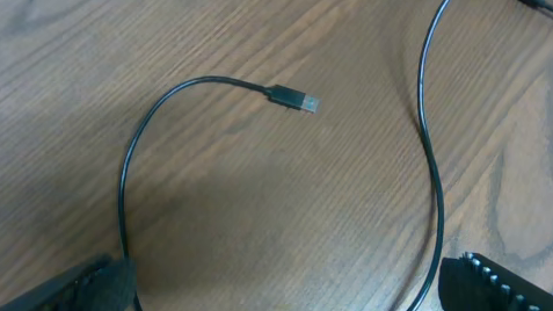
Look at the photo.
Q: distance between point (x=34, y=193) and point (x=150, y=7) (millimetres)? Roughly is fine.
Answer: 198 mm
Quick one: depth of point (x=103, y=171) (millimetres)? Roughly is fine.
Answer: 309 mm
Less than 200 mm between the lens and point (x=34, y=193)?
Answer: no
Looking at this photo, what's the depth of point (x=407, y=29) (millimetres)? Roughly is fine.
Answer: 345 mm
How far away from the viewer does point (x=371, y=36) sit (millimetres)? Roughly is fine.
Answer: 344 mm
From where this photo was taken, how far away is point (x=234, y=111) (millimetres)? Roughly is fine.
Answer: 322 mm
